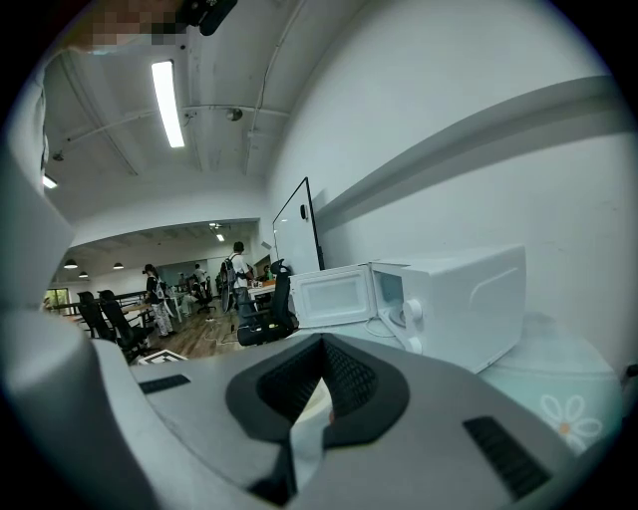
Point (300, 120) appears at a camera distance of 138.8 cm.
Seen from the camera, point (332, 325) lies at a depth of 64.1 cm.
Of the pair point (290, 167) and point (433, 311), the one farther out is point (290, 167).
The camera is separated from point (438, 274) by 18.9 cm.
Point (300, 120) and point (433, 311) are 210.1 cm apart.
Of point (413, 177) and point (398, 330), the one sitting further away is point (413, 177).
